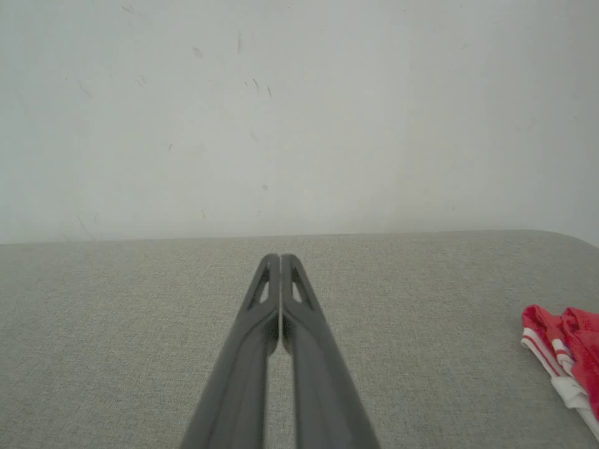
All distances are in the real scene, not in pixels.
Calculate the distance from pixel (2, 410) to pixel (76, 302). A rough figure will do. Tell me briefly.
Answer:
About 128mm apart.
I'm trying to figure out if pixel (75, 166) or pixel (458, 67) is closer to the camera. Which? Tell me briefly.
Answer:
Pixel (458, 67), I think.
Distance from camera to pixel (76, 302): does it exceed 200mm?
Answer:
yes
